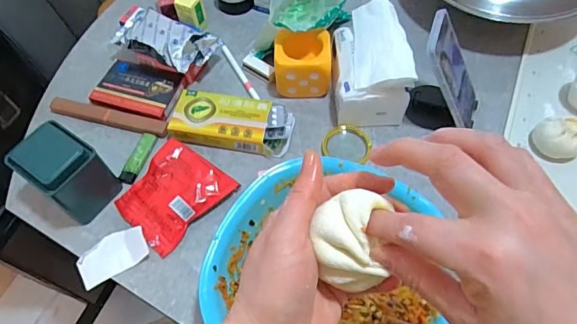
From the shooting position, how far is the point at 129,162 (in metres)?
0.61

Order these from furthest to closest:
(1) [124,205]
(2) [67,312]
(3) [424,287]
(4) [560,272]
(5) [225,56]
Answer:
(2) [67,312], (5) [225,56], (1) [124,205], (3) [424,287], (4) [560,272]

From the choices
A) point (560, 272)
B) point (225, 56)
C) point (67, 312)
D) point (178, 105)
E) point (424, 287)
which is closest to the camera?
point (560, 272)

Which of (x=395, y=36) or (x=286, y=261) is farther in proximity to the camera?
(x=395, y=36)

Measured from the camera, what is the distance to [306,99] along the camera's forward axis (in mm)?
686

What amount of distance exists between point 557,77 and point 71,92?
799 mm

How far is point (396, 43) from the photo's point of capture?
582 mm

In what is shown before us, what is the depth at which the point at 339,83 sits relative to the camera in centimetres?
61.3

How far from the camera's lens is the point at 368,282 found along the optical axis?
259 mm

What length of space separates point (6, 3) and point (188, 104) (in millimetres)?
600

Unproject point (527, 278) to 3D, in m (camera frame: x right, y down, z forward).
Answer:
(0.106, 0.052, 0.192)

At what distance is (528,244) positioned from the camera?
0.20 m

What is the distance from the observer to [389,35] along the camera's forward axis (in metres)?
0.58

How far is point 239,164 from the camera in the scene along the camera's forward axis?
0.62m

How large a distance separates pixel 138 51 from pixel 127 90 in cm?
6.6

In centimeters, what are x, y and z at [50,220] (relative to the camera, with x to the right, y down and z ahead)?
(-31.8, 7.9, 57.7)

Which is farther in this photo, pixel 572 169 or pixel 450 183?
pixel 572 169

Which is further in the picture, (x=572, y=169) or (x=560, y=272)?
(x=572, y=169)

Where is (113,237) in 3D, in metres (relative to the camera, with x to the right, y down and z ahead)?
(-0.228, 0.099, 0.563)

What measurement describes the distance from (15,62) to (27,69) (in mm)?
29

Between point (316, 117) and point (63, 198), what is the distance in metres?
0.37

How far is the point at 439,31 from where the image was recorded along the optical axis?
0.54 metres

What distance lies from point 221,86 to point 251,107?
0.317ft
